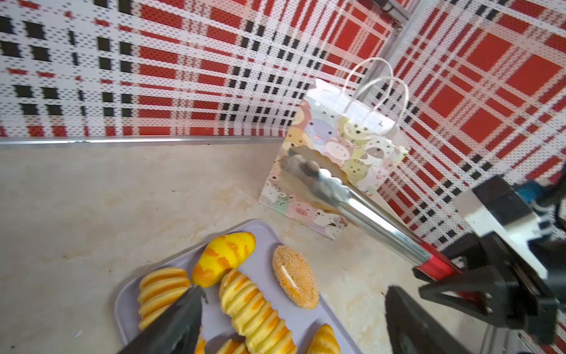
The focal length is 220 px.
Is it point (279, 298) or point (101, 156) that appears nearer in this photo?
point (279, 298)

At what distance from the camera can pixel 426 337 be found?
0.065m

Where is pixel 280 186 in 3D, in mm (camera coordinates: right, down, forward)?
(-4, 18, 470)

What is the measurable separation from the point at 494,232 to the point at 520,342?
67.0 cm

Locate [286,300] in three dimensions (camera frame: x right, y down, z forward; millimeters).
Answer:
(7, 206, 393)

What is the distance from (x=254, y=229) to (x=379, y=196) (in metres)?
0.505

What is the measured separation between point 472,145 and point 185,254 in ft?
2.550

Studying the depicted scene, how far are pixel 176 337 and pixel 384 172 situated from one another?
0.397 metres

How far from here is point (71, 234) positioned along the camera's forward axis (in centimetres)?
33.7

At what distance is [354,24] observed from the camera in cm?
61.8

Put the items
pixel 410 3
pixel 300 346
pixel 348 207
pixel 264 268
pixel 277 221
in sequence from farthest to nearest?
1. pixel 410 3
2. pixel 277 221
3. pixel 264 268
4. pixel 300 346
5. pixel 348 207

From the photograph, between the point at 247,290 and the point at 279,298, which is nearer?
the point at 247,290

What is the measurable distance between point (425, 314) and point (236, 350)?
293mm

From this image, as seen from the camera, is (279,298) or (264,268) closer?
(279,298)

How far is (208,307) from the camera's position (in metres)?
0.340

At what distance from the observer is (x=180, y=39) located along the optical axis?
449 mm

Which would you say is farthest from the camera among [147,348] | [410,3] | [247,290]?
[410,3]

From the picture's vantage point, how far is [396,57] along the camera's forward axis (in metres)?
0.735

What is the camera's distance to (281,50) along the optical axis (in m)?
0.574

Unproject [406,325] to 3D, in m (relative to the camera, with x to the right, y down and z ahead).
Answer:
(0.044, 0.049, 0.076)

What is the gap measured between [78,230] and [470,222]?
0.505 m

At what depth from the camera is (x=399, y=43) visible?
713mm

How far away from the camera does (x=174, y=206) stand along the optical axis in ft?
1.412
